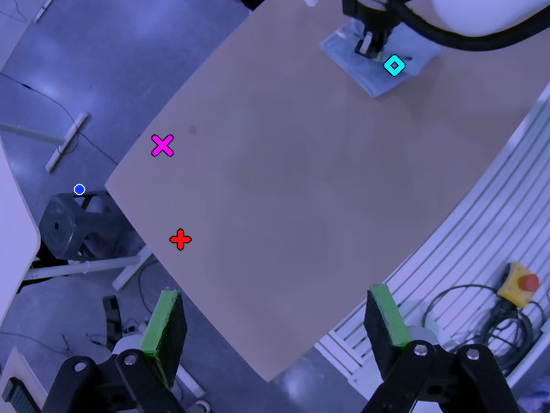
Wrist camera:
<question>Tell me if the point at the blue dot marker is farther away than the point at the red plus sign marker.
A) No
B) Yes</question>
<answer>B</answer>
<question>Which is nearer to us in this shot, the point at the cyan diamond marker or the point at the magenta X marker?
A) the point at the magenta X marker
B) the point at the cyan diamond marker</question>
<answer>B</answer>
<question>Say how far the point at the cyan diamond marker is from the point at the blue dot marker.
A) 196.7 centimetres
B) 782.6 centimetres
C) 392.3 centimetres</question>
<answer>A</answer>
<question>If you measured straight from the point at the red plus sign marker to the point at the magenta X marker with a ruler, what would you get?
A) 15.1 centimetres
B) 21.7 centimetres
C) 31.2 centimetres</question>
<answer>B</answer>
